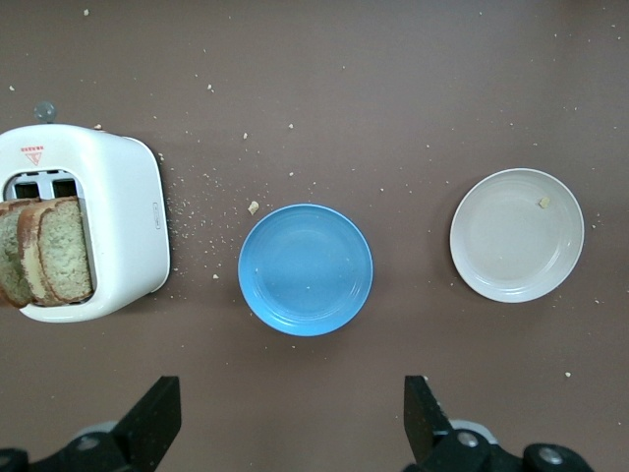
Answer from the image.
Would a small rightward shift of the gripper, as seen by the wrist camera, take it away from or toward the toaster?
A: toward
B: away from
B
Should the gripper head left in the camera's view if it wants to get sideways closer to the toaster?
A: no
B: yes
B
